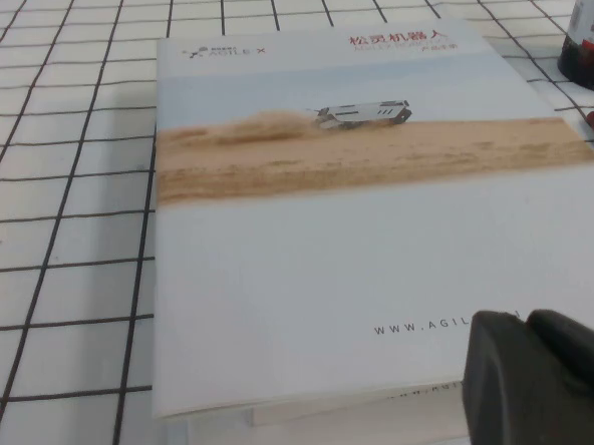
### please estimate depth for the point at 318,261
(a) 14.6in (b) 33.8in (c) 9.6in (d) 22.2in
(c)

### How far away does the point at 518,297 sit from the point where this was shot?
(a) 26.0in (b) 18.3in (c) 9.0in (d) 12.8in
(c)

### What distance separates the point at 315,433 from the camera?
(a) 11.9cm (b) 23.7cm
(b)

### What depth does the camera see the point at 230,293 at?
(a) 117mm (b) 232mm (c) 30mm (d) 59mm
(b)

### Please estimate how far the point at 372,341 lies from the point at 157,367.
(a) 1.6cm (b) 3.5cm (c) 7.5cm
(c)

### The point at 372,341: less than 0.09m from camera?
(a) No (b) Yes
(a)

